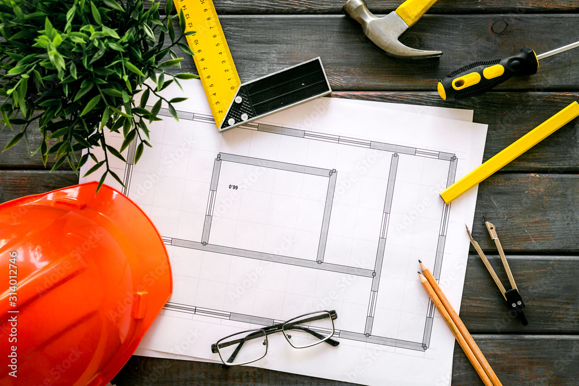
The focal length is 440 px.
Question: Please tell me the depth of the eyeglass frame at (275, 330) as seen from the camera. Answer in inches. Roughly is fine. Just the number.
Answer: 19

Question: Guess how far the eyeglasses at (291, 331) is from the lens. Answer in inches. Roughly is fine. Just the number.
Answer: 19

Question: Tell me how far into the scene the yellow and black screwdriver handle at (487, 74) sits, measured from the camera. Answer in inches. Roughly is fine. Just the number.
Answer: 18

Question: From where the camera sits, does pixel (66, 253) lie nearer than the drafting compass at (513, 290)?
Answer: yes

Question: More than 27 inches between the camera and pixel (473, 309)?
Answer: no

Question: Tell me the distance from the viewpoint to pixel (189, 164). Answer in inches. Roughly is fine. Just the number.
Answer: 19

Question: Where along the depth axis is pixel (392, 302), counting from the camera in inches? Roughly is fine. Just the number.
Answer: 19

